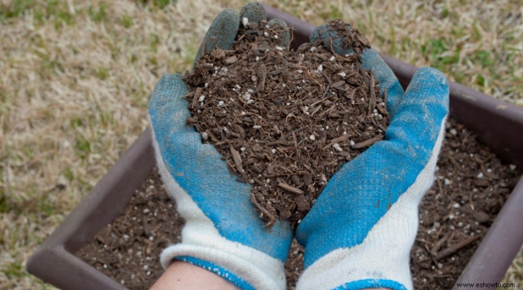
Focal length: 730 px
front-most of the surface at (269, 241), the twig in soil @ (455, 247) = surface at (269, 241)
the surface at (329, 54) / the twig in soil @ (455, 247) distance (centimeters) = 17.5
Distance (the surface at (289, 119), the surface at (416, 112)) (centimeters) = 8.2
the surface at (416, 112) depth (from camera) (centimeters) = 47.2
the surface at (289, 119) z distance from camera (centimeters) = 47.7
depth of the surface at (329, 54) (centimeters) = 50.9
